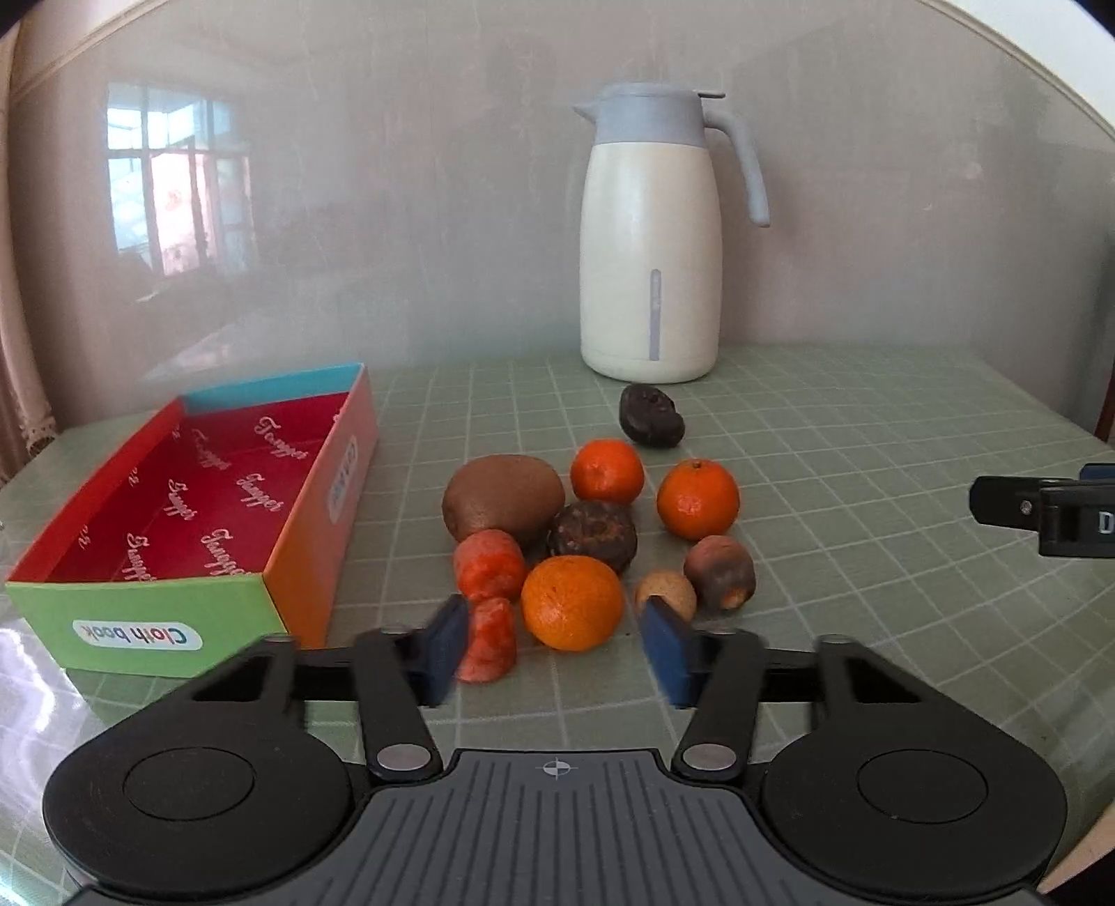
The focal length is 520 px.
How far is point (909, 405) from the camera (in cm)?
40.9
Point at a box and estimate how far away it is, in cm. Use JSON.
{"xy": [207, 539], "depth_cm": 26.6}
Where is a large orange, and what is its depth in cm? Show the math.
Pixel: (571, 596)
Opposite edges: (521, 603), (624, 603)
Span in the image = 624 - 521 = 103 px
True span ~ 3.8 cm
Depth = focal length * true span / span in the image = 520 * 3.8 / 103 = 19.2 cm
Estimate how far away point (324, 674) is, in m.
0.09
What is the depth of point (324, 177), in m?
0.43
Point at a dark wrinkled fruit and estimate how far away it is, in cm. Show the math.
Pixel: (648, 417)
Opposite edges: (618, 413), (683, 419)
Span in the image = sqrt((683 - 618)**2 + (419 - 413)**2) = 65 px
True span ~ 4.4 cm
Depth = focal length * true span / span in the image = 520 * 4.4 / 65 = 35.2 cm
